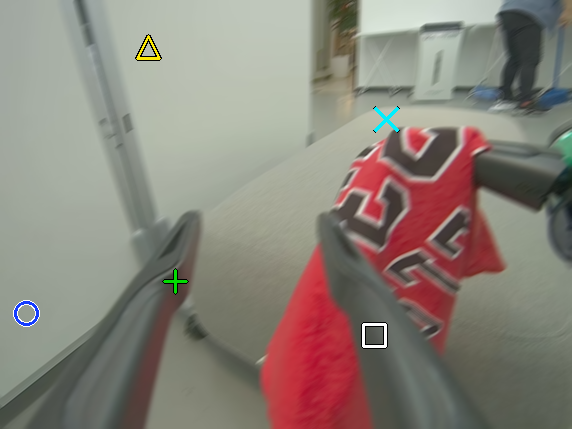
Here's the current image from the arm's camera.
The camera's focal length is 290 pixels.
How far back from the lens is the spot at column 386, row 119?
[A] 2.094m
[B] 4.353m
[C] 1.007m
C
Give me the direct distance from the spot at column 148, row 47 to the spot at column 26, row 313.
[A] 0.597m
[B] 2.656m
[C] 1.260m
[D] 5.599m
A
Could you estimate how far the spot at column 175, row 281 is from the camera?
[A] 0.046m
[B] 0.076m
B
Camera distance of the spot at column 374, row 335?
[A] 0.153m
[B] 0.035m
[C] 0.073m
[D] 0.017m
C
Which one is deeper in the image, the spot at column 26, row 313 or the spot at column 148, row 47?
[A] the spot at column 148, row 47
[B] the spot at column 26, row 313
A
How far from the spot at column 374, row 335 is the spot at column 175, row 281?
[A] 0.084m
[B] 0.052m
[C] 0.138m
B
